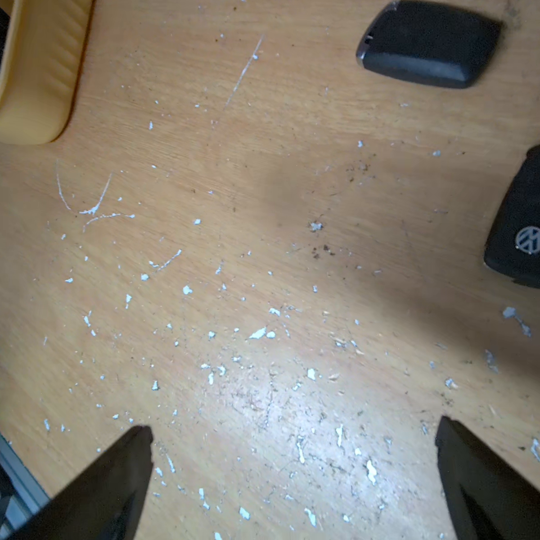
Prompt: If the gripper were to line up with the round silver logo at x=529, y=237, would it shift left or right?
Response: It's right for the round silver logo at x=529, y=237.

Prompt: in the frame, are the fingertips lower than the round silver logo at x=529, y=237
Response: Yes.

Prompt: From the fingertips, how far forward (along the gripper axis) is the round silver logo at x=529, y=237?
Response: 7.2 centimetres forward.

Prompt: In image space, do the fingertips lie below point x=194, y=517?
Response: No.

